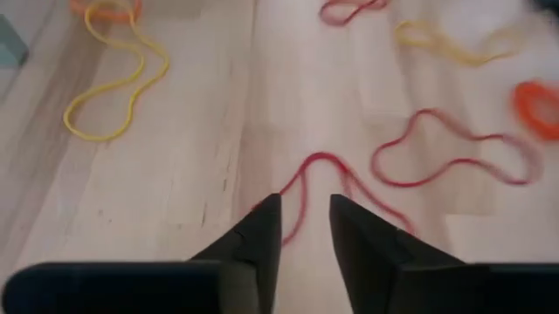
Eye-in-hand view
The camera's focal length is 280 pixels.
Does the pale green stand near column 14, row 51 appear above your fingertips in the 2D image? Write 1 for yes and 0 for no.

1

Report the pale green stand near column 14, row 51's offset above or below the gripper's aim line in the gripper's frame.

Up by 0.059 m

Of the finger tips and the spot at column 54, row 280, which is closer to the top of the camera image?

The finger tips

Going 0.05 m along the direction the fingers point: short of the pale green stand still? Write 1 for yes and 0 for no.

1

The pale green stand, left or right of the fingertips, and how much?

Left by 0.194 m

